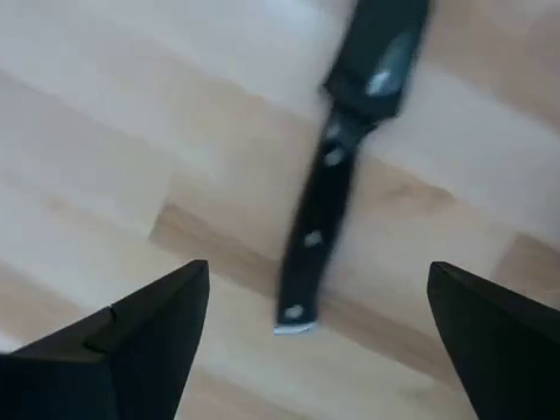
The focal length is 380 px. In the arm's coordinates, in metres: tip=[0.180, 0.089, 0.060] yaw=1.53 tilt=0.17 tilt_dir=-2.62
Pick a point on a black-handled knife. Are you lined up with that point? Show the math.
Black-handled knife: pixel (336, 175)
Going straight down, the gripper lands at: (320, 224)
Gap right in the picture ≈ 0.006 m
Gap up in the picture ≈ 0.021 m
Picture right, in the arm's axes = (cos(yaw), sin(yaw)) = (cos(1.53), sin(1.53)) = (0.041, 0.999)
Picture up, in the arm's axes = (-sin(yaw), cos(yaw)) = (-0.999, 0.041)
Move = gap right * picture right + gap up * picture up = 0.006 * (0.041, 0.999) + 0.021 * (-0.999, 0.041) = (-0.021, 0.007) m
New position = tip + move = (0.180, 0.089) + (-0.021, 0.007) = (0.159, 0.096) m
Length of the move = sqrt((-0.021)^2 + 0.007^2) = 0.022 m
Lined up (within 0.02 m)? 0.022 >= 0.02, so no
